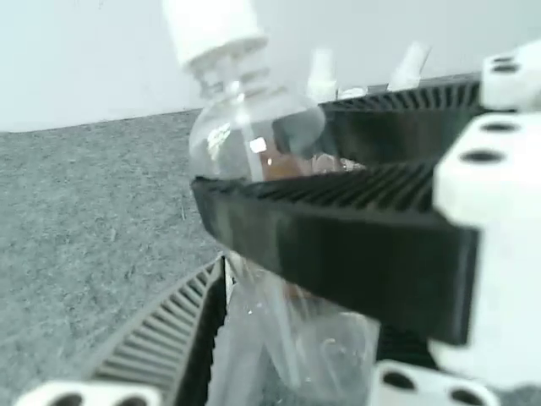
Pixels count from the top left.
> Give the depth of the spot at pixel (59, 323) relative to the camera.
Depth: 27.7 cm.
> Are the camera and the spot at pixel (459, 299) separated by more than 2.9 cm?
Yes.
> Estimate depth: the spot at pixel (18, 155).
40.8 cm or so.
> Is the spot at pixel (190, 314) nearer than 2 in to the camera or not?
No.
